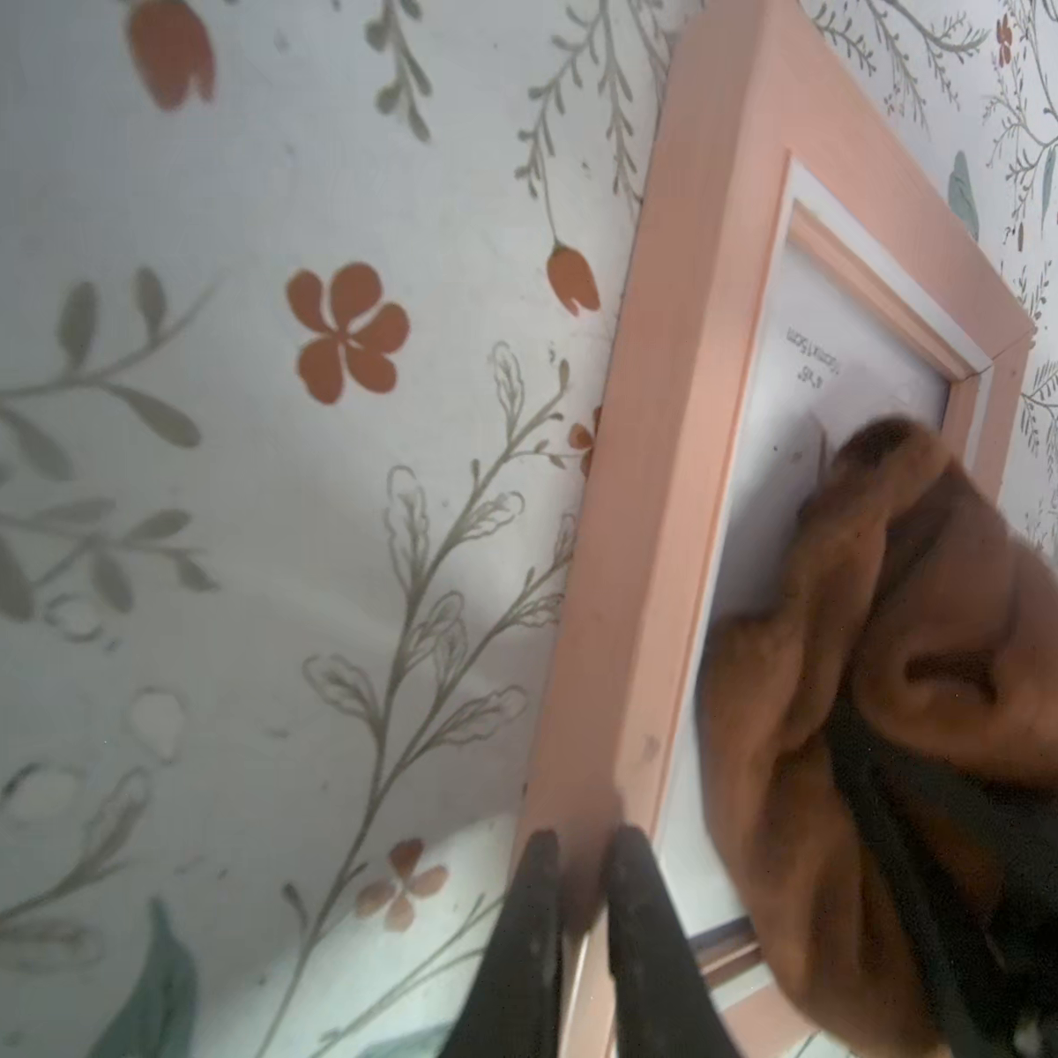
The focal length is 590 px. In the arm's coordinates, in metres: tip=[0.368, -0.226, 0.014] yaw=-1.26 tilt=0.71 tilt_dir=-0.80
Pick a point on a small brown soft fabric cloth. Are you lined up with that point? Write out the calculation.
Small brown soft fabric cloth: at (919, 614)
Where the gripper would land, going straight down: (545, 805)
Offset right in the picture ≈ 0.068 m
Offset up in the picture ≈ 0.029 m
Picture right, in the arm's axes = (cos(yaw), sin(yaw)) = (cos(-1.26), sin(-1.26)) = (0.306, -0.952)
Picture up, in the arm's axes = (-sin(yaw), cos(yaw)) = (0.952, 0.306)
Move = offset right × picture right + offset up × picture up = 0.068 × (0.306, -0.952) + 0.029 × (0.952, 0.306) = (0.048, -0.056) m
New position = tip + move = (0.368, -0.226) + (0.048, -0.056) = (0.416, -0.282) m
Length of the move = √(0.048² + (-0.056)²) = 0.074 m
Lined up (within 0.02 m)? 0.074 ≥ 0.02, so no
